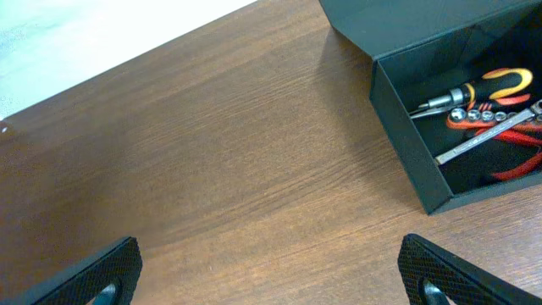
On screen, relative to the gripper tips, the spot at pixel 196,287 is lower.
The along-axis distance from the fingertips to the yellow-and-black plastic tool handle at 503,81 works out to 10.0 inches.
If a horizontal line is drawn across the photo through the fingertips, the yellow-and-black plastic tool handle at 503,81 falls above it.
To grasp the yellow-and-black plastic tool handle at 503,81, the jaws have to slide right.
